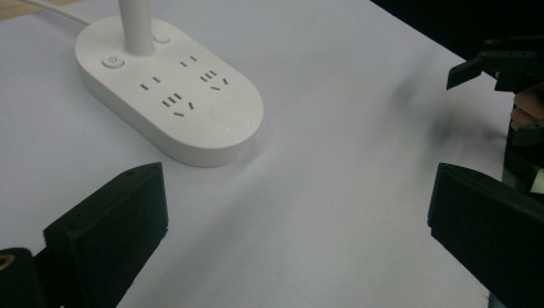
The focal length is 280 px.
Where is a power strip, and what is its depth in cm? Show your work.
Position in the image: (171, 87)
Endpoints: (88, 27), (246, 146)
Apparent span = sqrt((246 - 88)^2 + (146 - 27)^2) = 198 px
Actual span: about 17.5 cm
Distance = focal length * actual span / apparent span = 280 * 17.5 / 198 = 24.7 cm
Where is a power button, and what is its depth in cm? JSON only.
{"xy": [112, 60], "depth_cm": 22.7}
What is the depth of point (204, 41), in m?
0.321
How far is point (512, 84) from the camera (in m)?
0.301
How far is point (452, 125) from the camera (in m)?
0.373
